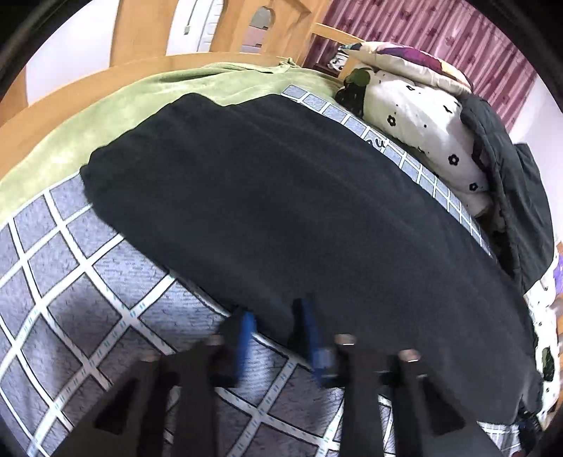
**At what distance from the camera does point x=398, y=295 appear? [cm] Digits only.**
13.9

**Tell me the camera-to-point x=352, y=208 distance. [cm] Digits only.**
16.4

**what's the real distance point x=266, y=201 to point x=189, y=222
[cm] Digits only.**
5.2

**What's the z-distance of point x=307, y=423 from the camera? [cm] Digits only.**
8.5

